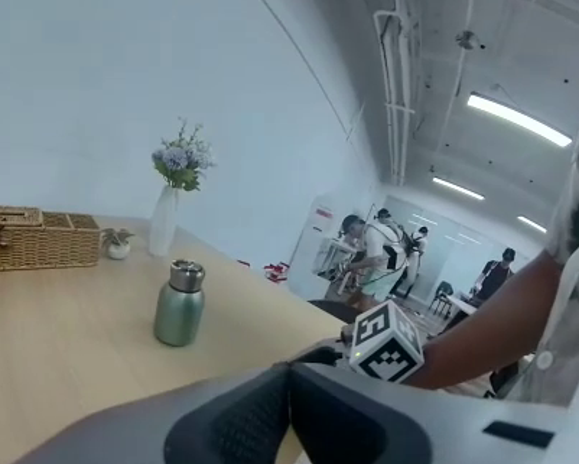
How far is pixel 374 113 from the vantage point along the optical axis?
10.908ft

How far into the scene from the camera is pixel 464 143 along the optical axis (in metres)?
3.86

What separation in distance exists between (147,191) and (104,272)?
0.65m

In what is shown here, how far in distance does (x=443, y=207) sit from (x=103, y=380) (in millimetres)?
6513

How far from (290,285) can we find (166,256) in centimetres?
216.1

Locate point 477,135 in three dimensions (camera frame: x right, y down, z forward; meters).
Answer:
(3.609, -1.965, 3.340)

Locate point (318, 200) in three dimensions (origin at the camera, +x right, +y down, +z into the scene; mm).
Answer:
(352, -392, 2656)

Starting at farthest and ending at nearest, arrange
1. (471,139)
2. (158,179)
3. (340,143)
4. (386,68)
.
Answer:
1. (471,139)
2. (340,143)
3. (386,68)
4. (158,179)

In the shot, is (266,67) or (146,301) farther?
(266,67)

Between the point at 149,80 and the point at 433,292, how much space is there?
6.31 meters

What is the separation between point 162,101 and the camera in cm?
84.7

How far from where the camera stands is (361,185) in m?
4.22

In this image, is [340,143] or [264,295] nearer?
[264,295]

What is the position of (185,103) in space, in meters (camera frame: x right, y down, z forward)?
(-0.503, -0.641, 0.945)

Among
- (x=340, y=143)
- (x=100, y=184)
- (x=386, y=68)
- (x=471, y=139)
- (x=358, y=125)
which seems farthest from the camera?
(x=471, y=139)

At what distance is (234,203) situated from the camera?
59.49 inches

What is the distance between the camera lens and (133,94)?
728mm

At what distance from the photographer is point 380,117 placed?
144.31 inches

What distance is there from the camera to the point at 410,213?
5376mm

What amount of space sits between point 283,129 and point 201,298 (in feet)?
5.32

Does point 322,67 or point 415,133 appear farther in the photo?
point 415,133

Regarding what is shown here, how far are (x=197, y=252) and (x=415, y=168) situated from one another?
615.5cm

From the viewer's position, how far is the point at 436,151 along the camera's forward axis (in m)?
4.67
